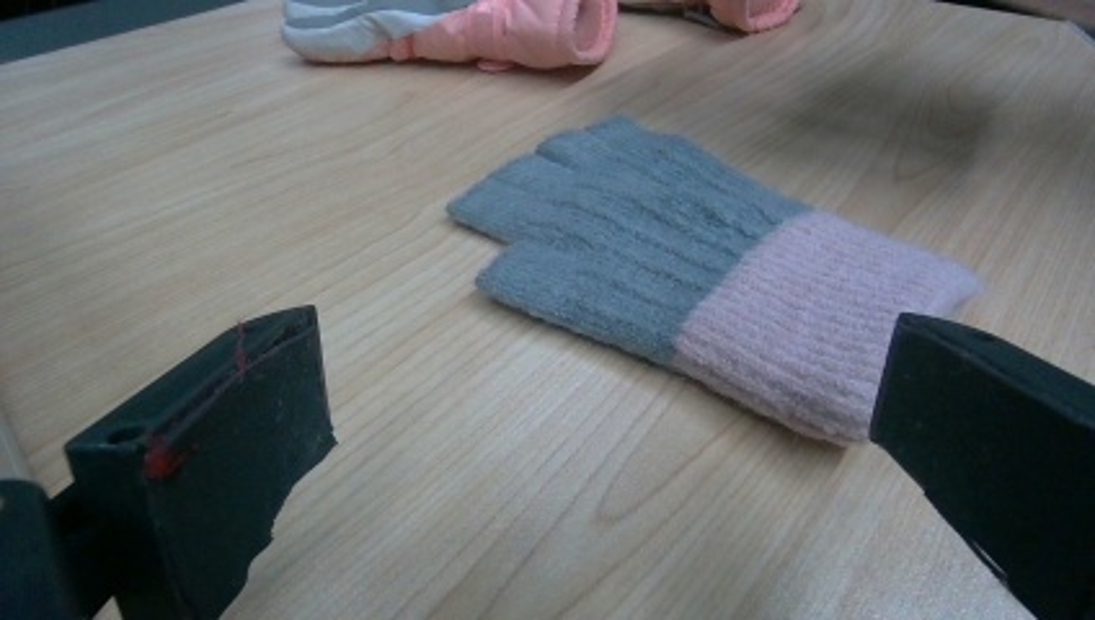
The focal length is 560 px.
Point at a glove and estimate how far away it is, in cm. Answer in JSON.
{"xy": [533, 32], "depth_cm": 28.0}
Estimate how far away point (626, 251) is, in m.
0.179
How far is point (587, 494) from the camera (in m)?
0.131
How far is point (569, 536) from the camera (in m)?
0.124
